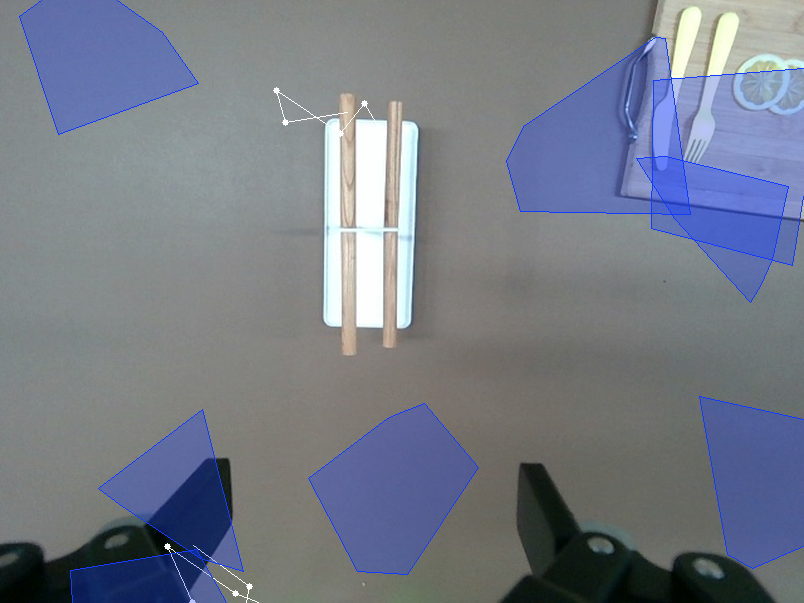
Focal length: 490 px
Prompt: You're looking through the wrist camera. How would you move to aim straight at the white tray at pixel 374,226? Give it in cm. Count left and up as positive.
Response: (2.3, 11.6)

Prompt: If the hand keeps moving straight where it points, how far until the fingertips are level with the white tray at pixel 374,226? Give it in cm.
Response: 36.4

